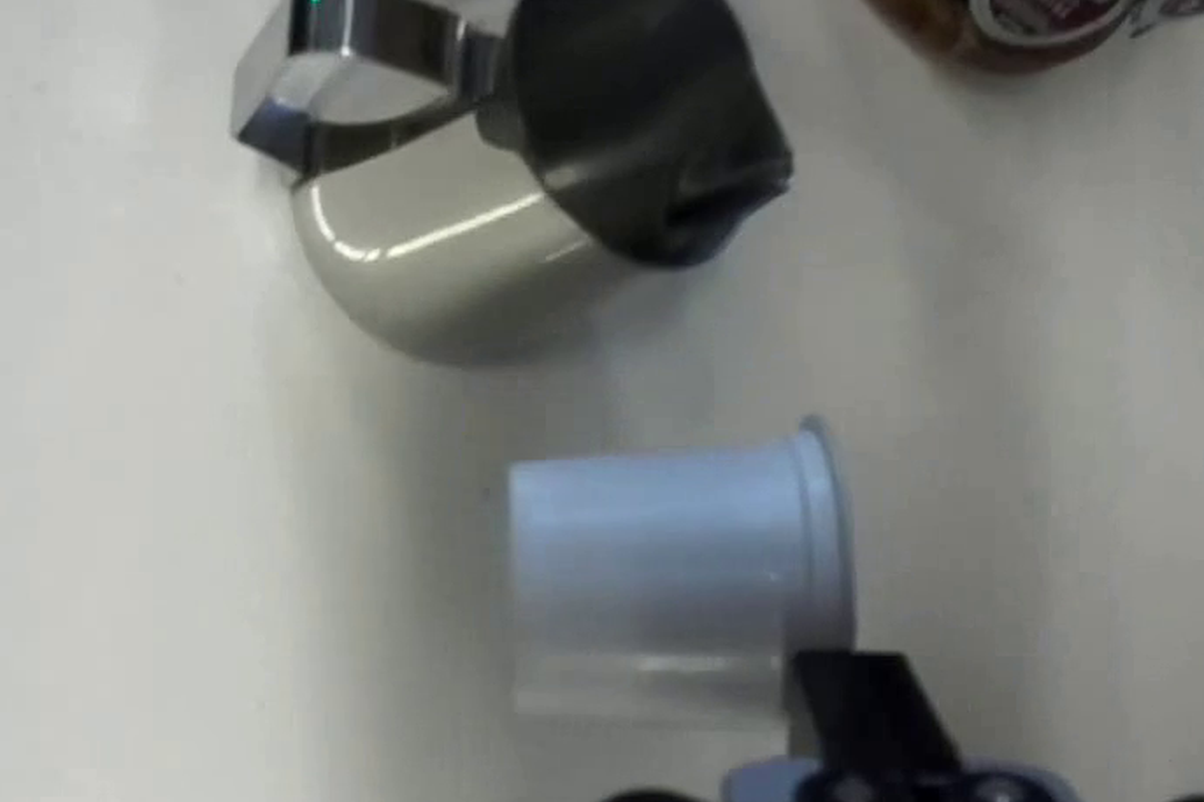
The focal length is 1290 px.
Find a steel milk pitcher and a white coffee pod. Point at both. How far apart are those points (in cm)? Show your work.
Steel milk pitcher: at (478, 253), depth ≈ 26.2 cm
White coffee pod: at (674, 550), depth ≈ 17.4 cm
Offset in the image plane ≈ 7.3 cm
Depth offset = 26.2 − 17.4 = 8.8 cm
Distance = √(offset in the image plane² + depth offset²) = √(7.3² + 8.8²) = 11.4 cm
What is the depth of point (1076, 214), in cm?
49.0
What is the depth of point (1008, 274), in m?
0.466
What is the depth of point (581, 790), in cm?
35.9
